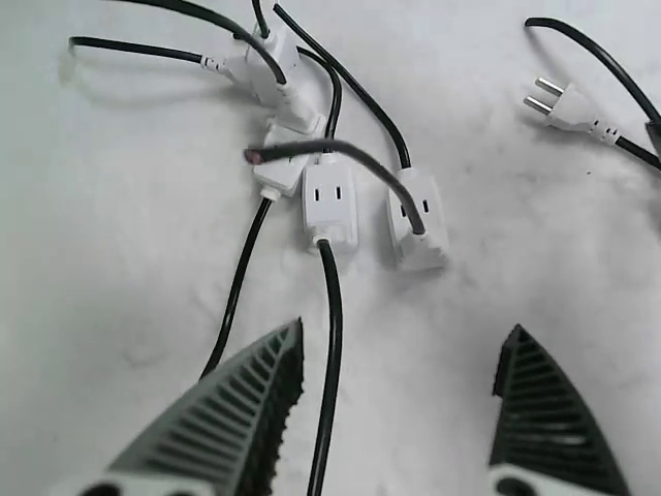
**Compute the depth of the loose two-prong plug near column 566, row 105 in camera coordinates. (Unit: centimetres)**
About 23.3 cm

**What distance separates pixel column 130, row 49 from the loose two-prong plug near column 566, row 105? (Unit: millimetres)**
About 249 mm

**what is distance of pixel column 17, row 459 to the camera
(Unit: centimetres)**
About 27.2 cm

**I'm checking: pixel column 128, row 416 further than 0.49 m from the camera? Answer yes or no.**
No

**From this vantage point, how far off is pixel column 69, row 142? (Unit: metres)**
About 0.292 m

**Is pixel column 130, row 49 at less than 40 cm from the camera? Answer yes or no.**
Yes

